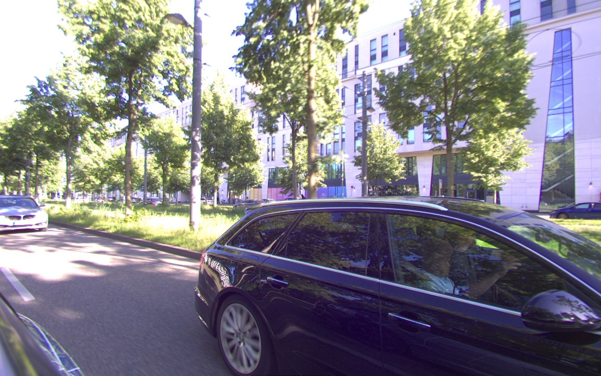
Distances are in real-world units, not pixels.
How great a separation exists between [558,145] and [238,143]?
3492 centimetres

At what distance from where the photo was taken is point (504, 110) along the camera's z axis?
14.2m

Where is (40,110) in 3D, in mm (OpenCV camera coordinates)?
(-15244, -4458, 18663)

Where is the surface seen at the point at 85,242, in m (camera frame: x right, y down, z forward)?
(-6.82, 1.74, 10.15)

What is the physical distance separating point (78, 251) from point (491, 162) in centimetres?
2583

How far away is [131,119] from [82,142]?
33.4ft

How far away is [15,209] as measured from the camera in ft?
43.2

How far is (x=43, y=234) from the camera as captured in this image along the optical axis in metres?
12.4

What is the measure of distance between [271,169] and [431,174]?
29416 millimetres

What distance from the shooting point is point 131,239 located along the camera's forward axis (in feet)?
31.8

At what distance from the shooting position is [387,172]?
30.1 metres

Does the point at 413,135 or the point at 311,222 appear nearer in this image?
the point at 311,222

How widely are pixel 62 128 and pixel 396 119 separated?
21.9 m

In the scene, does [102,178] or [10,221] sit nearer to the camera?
[10,221]

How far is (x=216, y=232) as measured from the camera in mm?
9640

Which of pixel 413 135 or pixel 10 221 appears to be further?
pixel 413 135

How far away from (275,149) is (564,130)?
41.4m

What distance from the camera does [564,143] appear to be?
31591 millimetres

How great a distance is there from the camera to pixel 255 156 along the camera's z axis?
28239mm

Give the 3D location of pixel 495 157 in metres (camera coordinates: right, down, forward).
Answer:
(14.63, -2.12, 22.82)

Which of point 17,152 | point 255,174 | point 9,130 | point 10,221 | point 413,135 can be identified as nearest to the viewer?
point 10,221

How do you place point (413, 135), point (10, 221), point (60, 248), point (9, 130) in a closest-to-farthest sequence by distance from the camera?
point (60, 248), point (10, 221), point (9, 130), point (413, 135)

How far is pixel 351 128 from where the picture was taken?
158 feet
